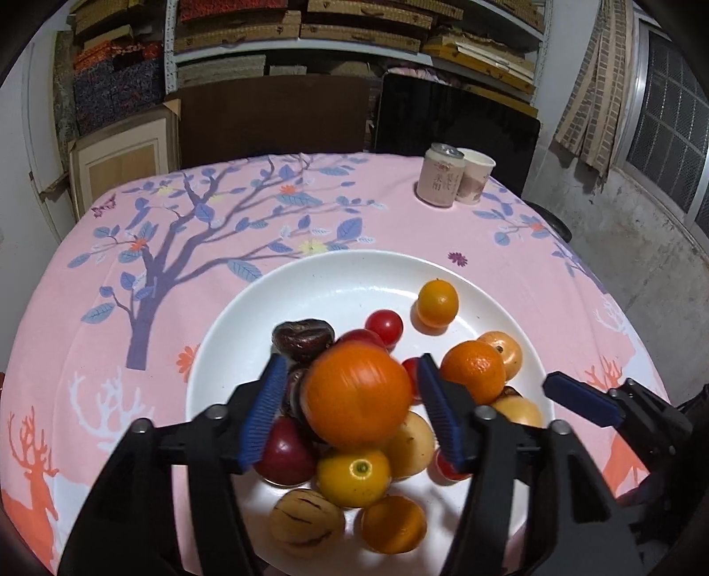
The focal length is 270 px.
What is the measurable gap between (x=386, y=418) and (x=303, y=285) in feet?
0.471

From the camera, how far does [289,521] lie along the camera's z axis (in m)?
0.090

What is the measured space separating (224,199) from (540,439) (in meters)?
0.420

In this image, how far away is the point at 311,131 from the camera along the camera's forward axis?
102.9cm

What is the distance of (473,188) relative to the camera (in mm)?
401

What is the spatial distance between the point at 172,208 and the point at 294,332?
0.308 meters

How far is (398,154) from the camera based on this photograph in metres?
1.109

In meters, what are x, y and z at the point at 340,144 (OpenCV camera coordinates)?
(-0.046, -0.666, 1.103)

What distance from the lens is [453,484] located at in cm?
13.8

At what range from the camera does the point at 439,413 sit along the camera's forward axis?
82 mm

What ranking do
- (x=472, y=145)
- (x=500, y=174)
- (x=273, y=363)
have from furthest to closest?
(x=500, y=174) > (x=472, y=145) > (x=273, y=363)

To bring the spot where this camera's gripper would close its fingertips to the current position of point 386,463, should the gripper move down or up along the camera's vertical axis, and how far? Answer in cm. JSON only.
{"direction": "down", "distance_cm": 4.9}

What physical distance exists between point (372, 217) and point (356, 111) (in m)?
0.962

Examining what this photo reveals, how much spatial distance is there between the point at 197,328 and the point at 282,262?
0.110 metres

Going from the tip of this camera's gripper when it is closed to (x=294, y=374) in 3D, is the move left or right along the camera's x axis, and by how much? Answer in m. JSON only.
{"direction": "left", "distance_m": 0.034}

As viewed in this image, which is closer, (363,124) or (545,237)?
(545,237)

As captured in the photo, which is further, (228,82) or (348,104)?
(348,104)

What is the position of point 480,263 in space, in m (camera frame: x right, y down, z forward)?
(0.163, -0.035, 0.314)

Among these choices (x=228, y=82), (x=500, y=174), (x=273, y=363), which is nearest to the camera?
(x=273, y=363)

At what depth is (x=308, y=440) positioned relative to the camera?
0.413 ft

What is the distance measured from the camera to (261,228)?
0.310 m

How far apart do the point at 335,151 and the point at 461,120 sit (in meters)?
0.629

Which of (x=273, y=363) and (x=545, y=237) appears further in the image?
(x=545, y=237)

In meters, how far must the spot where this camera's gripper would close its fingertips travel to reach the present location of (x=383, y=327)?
0.067

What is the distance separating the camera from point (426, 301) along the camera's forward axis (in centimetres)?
21.1

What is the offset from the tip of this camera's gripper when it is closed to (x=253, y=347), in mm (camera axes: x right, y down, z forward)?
(-70, 5, 56)

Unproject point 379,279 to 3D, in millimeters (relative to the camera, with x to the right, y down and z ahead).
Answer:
(26, -11, 243)
